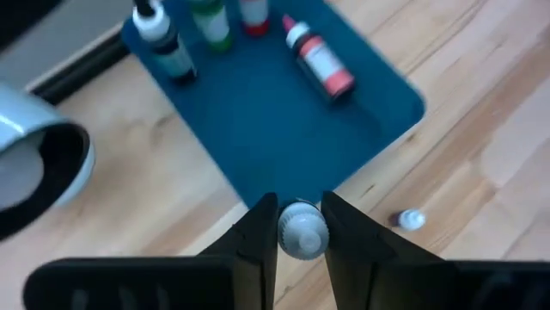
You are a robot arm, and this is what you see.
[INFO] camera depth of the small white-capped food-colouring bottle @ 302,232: 87 mm.
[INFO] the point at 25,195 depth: 218 mm.
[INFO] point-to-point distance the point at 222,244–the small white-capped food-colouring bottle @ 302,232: 30 mm.
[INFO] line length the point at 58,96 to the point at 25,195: 150 mm.
